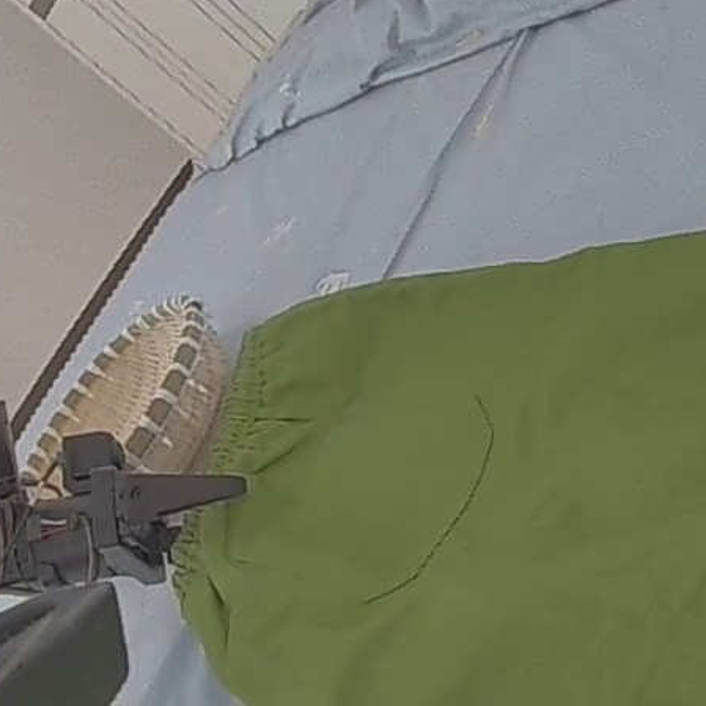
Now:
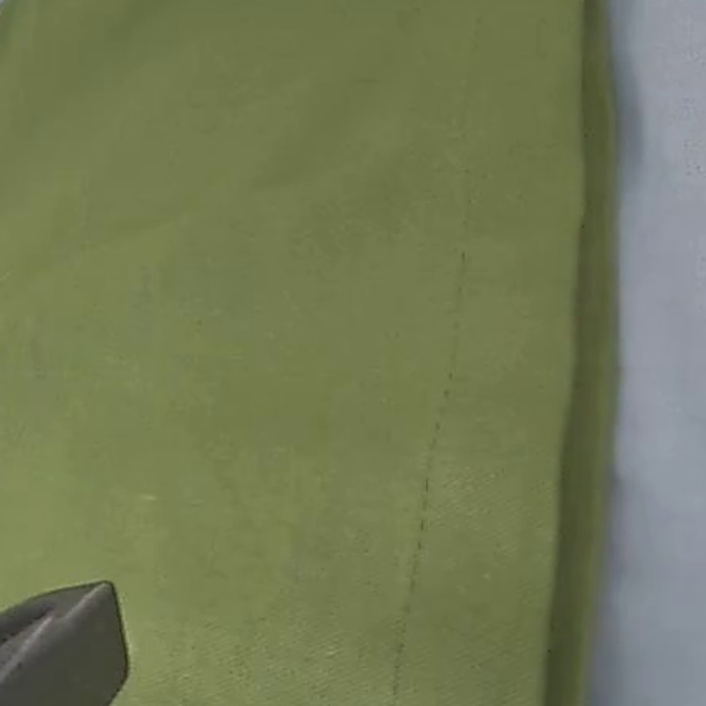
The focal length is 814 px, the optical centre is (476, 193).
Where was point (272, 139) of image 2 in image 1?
out of view
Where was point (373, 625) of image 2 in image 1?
out of view
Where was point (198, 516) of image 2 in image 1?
out of view
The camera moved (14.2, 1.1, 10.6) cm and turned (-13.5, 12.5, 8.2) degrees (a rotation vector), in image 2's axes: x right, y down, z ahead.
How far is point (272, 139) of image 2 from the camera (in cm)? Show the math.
Match in image 1: out of view, so can't triangulate
Estimated depth ≈ 16.0 cm
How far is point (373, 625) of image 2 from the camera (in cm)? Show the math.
Match in image 1: out of view, so can't triangulate
Estimated depth ≈ 10.0 cm
